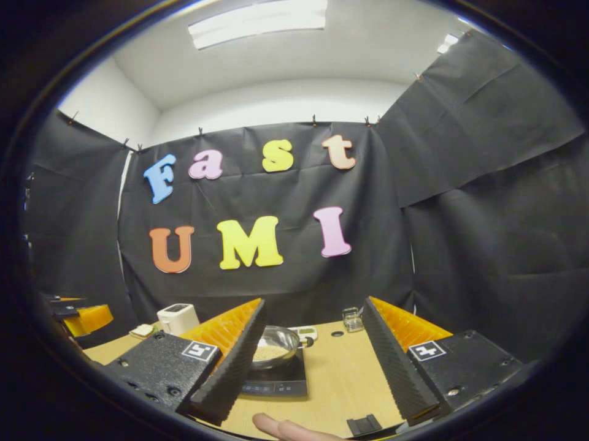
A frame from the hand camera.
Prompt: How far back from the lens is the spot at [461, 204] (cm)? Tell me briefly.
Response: Depth: 59.8 centimeters.

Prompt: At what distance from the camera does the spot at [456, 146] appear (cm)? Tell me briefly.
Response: That's 56.8 centimeters.

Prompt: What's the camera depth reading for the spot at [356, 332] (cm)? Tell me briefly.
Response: It's about 67.2 centimeters away.

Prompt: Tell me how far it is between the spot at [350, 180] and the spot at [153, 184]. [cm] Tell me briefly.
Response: Around 146.9 centimeters.

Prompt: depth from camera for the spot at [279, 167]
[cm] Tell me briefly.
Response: Its depth is about 126.1 centimeters.

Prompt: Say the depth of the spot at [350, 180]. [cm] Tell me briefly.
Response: It's 119.3 centimeters away.

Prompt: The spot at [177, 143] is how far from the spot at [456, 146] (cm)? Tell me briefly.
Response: approx 194.1 centimeters

